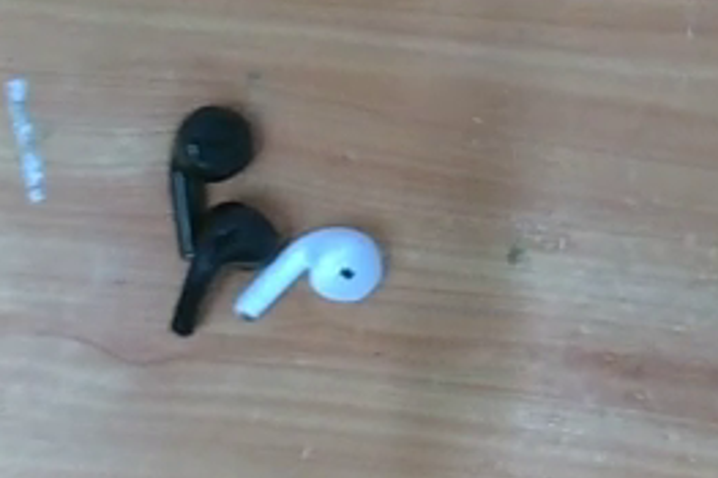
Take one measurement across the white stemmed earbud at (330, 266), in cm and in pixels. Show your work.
Real size ≈ 2.8 cm
Endpoints: (253, 279), (382, 258)
Apparent size = sqrt((382 - 253)^2 + (279 - 258)^2) = 131 px
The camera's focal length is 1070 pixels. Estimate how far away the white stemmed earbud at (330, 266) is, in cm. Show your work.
Depth = focal length * real size / apparent size = 1070 * 2.8 / 131 = 22.9 cm
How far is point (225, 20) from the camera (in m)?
0.220
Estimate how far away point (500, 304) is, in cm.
23.4
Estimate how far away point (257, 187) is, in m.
0.229
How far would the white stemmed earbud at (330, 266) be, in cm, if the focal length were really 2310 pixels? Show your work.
Depth = focal length * real size / apparent size = 2310 * 2.8 / 131 = 49.4 cm
